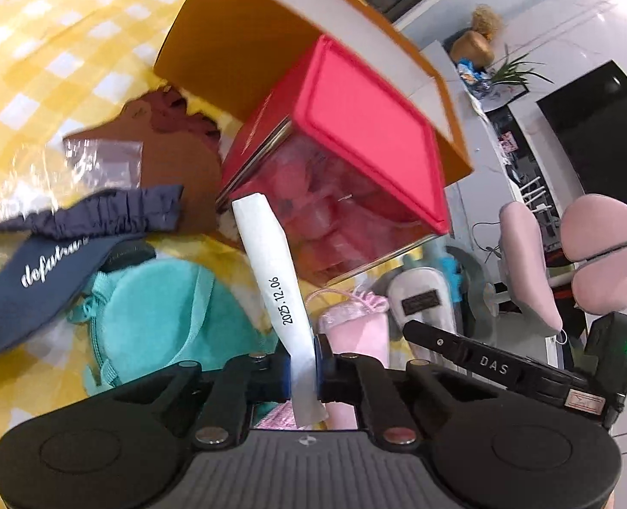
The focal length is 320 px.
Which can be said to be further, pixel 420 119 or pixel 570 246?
pixel 570 246

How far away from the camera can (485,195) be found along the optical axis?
149.4 centimetres

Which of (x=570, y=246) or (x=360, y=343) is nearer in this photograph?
(x=360, y=343)

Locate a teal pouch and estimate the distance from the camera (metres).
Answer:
(155, 318), 0.142 metres

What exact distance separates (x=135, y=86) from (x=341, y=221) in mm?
199

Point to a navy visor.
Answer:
(48, 258)

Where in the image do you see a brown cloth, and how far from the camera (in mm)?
(168, 151), 197 mm

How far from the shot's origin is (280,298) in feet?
0.372

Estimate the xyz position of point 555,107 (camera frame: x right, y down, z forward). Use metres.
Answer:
(1.394, -0.858, 1.298)

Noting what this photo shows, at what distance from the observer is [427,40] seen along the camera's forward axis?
7.267 feet

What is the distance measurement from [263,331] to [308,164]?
0.114 m

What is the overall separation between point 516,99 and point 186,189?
225.6cm

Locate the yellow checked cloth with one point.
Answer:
[26, 86]

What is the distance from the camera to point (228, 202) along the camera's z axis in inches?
7.24

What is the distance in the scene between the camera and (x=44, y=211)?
0.129 m

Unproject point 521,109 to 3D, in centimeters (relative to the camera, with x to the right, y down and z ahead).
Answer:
(134.6, -94.6, 158.9)

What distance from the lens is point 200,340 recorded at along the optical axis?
155 mm

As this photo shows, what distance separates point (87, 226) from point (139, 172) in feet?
0.182

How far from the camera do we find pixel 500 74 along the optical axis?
5.313 ft

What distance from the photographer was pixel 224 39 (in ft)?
0.625

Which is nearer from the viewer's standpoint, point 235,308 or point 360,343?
point 235,308

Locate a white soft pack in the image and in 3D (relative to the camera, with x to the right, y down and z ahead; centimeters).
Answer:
(278, 280), at (-1.3, 0.9, 11.3)
